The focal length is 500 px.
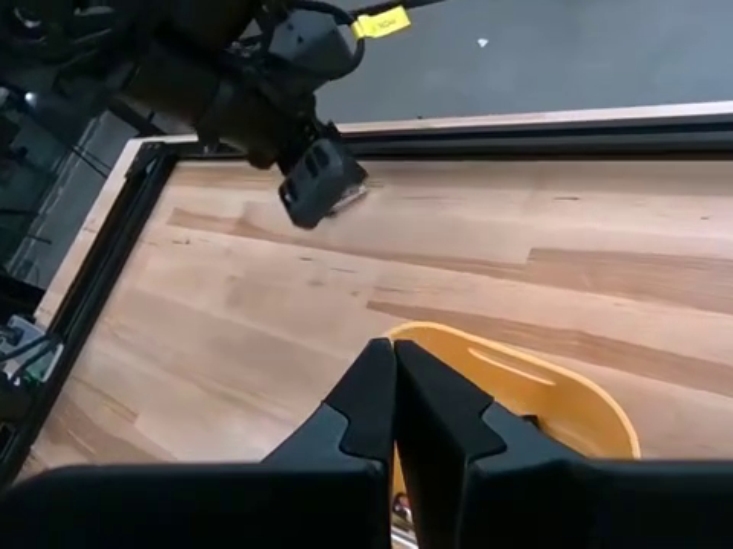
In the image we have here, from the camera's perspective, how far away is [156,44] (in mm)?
275

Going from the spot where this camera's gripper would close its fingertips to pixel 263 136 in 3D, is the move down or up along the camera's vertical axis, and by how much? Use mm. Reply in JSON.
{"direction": "up", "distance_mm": 115}

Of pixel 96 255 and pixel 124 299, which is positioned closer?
pixel 124 299

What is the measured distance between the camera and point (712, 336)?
27.1 cm

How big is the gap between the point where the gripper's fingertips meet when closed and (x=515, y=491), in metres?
0.061

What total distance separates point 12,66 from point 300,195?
0.172 m

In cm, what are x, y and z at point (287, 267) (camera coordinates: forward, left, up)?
(47.5, 7.6, 0.7)

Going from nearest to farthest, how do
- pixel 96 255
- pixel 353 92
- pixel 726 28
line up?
pixel 96 255 < pixel 726 28 < pixel 353 92

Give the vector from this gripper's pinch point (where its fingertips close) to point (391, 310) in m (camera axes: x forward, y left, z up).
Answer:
(0.282, -0.012, -0.010)

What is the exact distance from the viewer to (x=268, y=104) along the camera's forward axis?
332 millimetres

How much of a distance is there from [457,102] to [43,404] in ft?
4.773

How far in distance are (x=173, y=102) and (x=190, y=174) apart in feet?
1.202

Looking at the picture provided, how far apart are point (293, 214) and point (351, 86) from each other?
71.22 inches

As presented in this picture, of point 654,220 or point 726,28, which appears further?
point 726,28

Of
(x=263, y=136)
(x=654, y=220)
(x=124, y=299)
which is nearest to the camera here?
(x=654, y=220)

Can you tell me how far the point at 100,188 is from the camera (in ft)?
9.505

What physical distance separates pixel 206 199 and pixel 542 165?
1.319ft

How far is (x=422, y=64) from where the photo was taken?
1.822 meters

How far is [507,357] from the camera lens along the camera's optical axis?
25.4 cm

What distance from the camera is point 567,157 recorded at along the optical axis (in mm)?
363

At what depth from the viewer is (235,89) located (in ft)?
1.030

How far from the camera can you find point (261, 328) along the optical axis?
0.460 metres

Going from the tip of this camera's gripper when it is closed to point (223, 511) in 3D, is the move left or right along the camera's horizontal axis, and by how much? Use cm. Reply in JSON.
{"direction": "left", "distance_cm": 1.7}

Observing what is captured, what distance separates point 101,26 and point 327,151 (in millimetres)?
143

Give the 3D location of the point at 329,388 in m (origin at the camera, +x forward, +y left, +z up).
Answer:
(0.392, 0.030, -0.090)

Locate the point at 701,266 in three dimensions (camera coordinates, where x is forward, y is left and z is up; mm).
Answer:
(288, -192, 5)

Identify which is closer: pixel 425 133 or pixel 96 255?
pixel 425 133
